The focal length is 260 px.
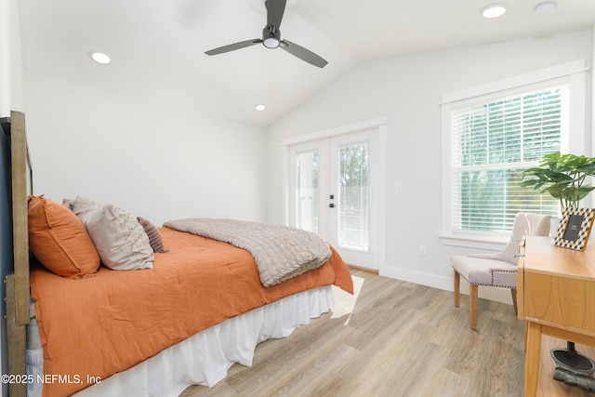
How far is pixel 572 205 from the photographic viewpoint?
1.67 m

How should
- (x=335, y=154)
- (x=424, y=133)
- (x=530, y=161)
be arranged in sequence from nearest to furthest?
(x=530, y=161), (x=424, y=133), (x=335, y=154)

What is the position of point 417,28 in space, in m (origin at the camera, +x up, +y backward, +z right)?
(1.60, -2.44, 1.13)

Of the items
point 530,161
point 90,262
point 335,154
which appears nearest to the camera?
point 90,262

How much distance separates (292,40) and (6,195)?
9.11 ft

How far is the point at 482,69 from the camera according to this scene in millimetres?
2561

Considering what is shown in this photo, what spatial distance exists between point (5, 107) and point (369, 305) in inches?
109

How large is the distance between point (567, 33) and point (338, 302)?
3019 mm

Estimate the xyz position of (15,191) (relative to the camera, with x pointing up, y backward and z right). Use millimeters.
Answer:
(28, -981, -1069)

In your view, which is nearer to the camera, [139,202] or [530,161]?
[530,161]

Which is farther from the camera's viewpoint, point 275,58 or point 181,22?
point 275,58

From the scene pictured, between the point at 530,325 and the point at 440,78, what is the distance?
2.70 m

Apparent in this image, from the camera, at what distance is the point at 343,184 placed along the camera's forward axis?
382 centimetres

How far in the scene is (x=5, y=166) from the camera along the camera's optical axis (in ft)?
3.53

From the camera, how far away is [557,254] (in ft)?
3.72

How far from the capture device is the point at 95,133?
10.1 ft

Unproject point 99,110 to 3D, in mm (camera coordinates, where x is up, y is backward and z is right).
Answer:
(1056, -3096, -2373)

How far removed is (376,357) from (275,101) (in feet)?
11.9

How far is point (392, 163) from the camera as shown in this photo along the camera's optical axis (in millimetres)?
3215

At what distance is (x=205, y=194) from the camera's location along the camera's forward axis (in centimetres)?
407

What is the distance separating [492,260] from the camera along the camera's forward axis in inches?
86.0

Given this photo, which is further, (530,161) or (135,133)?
(135,133)

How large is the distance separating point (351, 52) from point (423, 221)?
7.33 feet
